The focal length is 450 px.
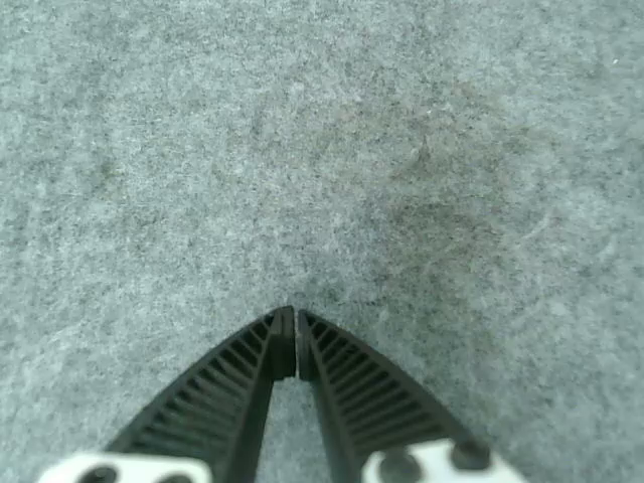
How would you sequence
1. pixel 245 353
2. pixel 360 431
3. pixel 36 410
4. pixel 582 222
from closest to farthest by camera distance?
1. pixel 360 431
2. pixel 245 353
3. pixel 36 410
4. pixel 582 222

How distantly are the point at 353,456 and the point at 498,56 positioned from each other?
174 millimetres

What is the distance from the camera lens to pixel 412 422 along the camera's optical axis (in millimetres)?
82

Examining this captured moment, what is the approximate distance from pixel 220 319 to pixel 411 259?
0.07m

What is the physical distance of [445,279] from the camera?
16.1cm

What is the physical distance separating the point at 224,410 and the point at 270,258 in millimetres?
78

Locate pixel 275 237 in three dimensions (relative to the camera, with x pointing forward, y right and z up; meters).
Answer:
(0.162, -0.016, 0.002)

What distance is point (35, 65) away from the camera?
17.7 centimetres

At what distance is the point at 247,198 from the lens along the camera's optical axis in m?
0.17

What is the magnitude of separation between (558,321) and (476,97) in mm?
91

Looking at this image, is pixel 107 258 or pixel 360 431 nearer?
pixel 360 431

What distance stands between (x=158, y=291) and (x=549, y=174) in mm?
151

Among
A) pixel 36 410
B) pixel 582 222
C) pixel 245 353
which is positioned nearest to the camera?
pixel 245 353

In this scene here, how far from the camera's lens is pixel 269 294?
6.17 inches

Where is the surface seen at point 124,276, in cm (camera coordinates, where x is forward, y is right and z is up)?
(15.6, -6.7, -1.2)

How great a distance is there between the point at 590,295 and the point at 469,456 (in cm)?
11.7

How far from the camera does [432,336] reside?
15.5 centimetres

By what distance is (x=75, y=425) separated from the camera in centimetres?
14.2

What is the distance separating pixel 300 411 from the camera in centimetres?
14.6

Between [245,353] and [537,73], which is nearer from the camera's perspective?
[245,353]

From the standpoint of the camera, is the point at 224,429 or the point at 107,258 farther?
the point at 107,258

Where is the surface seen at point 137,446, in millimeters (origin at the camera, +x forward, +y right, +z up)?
(77, -31, -34)

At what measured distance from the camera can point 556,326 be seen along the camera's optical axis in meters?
0.16
